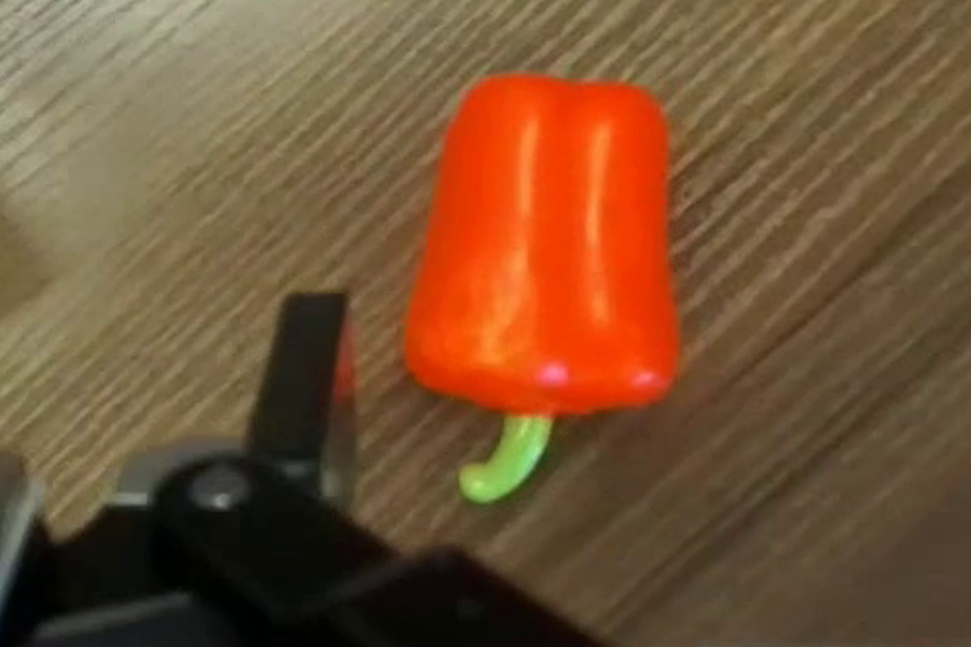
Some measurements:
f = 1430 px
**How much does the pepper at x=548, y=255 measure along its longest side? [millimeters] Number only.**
67

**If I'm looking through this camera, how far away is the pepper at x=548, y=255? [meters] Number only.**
0.243

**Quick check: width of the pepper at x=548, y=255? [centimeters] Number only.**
4.6

